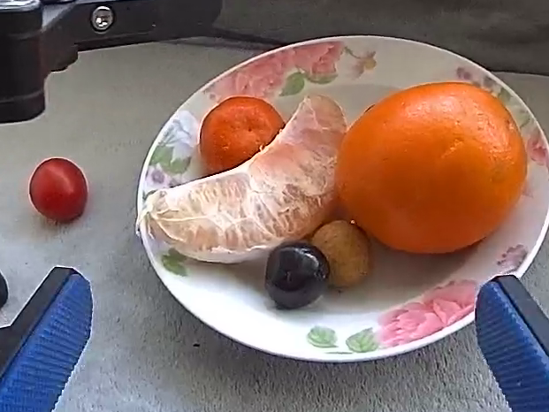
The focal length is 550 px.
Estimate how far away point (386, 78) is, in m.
0.279
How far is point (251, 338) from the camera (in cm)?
17.4
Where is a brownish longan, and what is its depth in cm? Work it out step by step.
Position in the image: (343, 253)
Endpoints: (329, 221), (360, 284)
Span in pixels = √((360 - 329)² + (284 - 221)²) = 70 px
True span ≈ 2.7 cm
Distance = focal length × true span / span in pixels = 550 × 2.7 / 70 = 21.2 cm
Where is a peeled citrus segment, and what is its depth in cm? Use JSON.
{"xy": [249, 200], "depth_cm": 20.9}
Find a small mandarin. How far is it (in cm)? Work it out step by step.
Position in the image: (241, 130)
Endpoints: (201, 156), (269, 104)
Span in pixels = √((269 - 201)² + (156 - 104)²) = 86 px
True span ≈ 3.9 cm
Distance = focal length × true span / span in pixels = 550 × 3.9 / 86 = 24.9 cm
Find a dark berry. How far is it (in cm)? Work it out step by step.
Position in the image: (294, 275)
Endpoints: (296, 241), (296, 309)
Span in pixels = 309 - 241 = 68 px
True span ≈ 2.5 cm
Distance = focal length × true span / span in pixels = 550 × 2.5 / 68 = 20.2 cm
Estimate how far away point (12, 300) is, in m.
0.232
